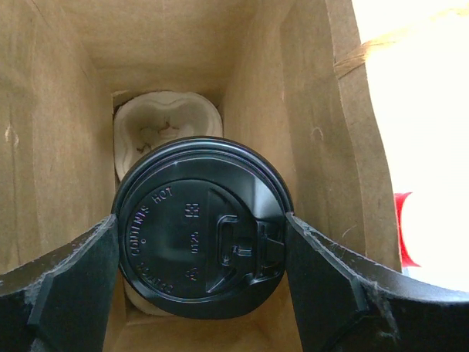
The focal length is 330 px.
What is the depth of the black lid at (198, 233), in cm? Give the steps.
Actual size: about 8.2 cm
Opposite edges: (188, 316), (211, 137)
Size in pixels = sqrt((211 - 188)^2 + (316 - 137)^2) = 180 px
Depth = focal length * actual size / size in pixels = 330 * 8.2 / 180 = 15.0 cm
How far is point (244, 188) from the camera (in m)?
0.14
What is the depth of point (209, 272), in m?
0.15
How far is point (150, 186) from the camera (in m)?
0.14
